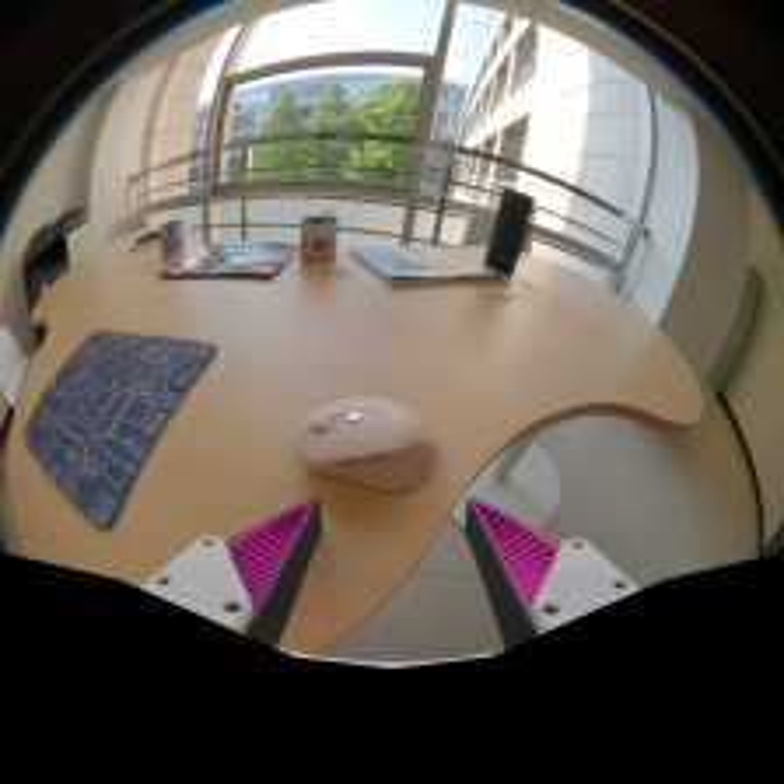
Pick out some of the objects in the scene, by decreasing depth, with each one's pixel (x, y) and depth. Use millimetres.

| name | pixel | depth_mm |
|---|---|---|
| magazine | [407, 264] | 568 |
| small can | [173, 246] | 560 |
| magazine | [215, 257] | 536 |
| small can | [320, 236] | 502 |
| beige computer mouse | [376, 442] | 215 |

